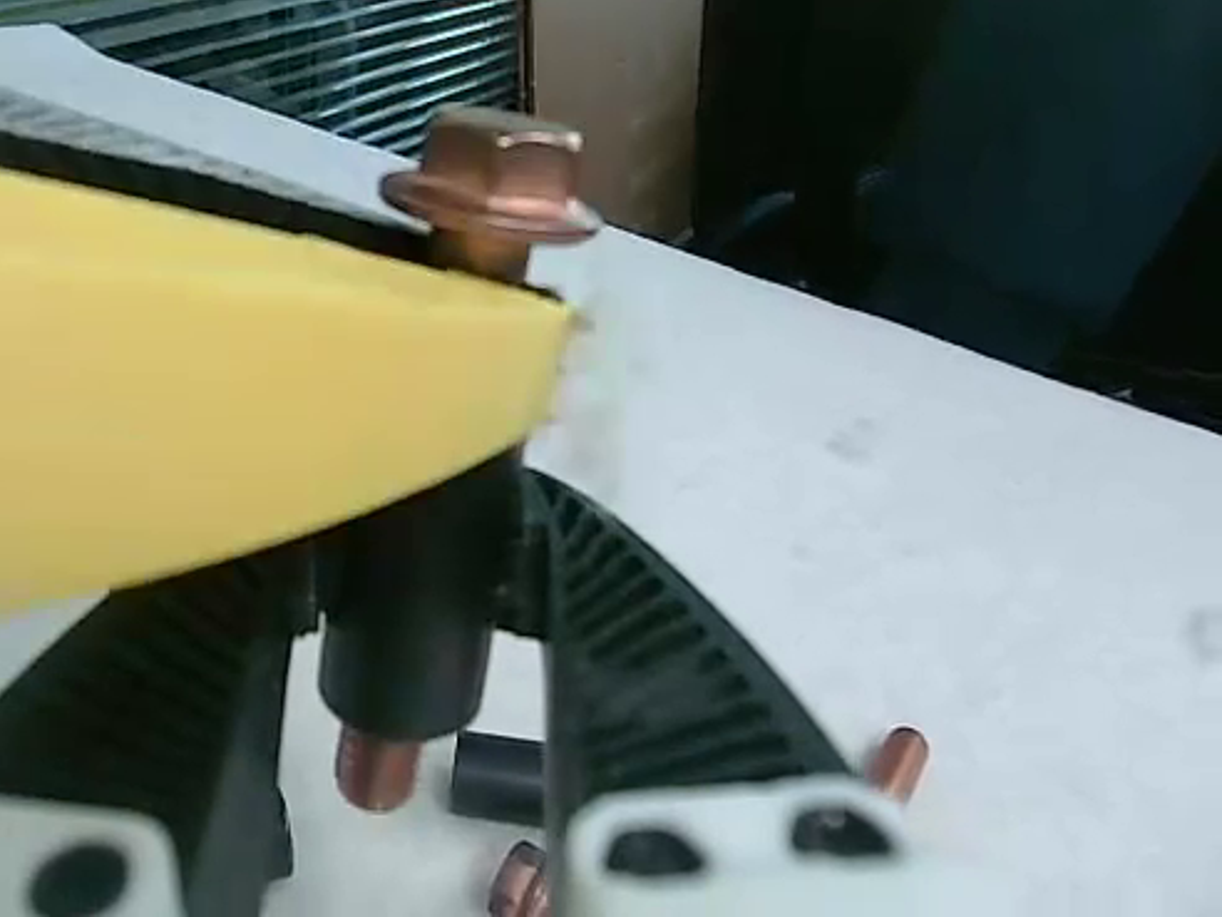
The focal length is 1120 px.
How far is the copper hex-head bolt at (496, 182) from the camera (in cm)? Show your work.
Actual size: about 1.7 cm
Endpoints: (436, 114), (549, 243)
Size in the image = sqrt((549 - 436)^2 + (243 - 114)^2) = 171 px
Distance = focal length * actual size / size in the image = 1120 * 1.7 / 171 = 11.1 cm
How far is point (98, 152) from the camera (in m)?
0.10
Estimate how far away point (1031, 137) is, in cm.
43.2
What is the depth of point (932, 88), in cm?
45.8
